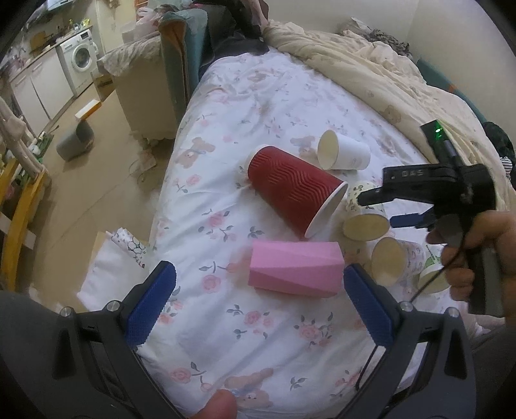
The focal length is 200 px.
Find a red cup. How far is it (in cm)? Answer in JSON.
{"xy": [291, 188], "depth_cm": 22.9}
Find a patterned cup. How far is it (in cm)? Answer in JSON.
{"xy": [395, 261], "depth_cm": 21.0}
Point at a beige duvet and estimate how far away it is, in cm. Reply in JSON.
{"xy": [371, 74], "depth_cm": 46.8}
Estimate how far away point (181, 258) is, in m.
0.207
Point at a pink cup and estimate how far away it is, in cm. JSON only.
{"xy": [295, 273], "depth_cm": 18.6}
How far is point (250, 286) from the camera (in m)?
0.217
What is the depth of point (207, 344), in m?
0.166
